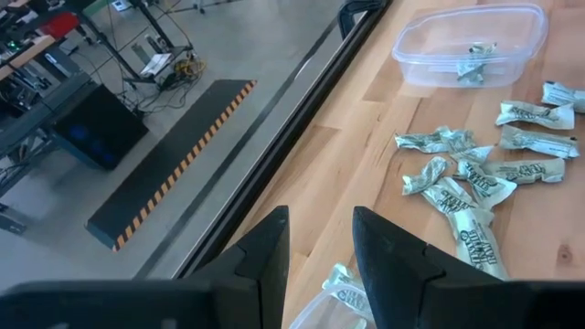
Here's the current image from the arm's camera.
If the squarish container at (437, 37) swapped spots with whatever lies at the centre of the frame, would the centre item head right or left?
right

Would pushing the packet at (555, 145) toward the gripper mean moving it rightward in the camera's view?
no

